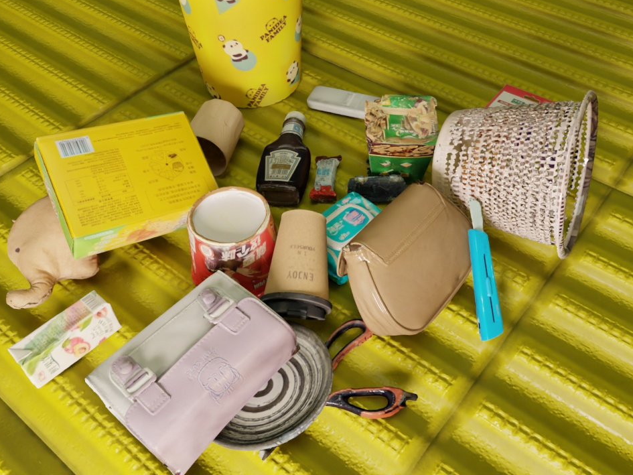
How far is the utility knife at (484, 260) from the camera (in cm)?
80.0
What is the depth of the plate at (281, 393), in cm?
73.4
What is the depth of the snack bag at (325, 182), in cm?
97.6
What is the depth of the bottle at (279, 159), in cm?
99.8
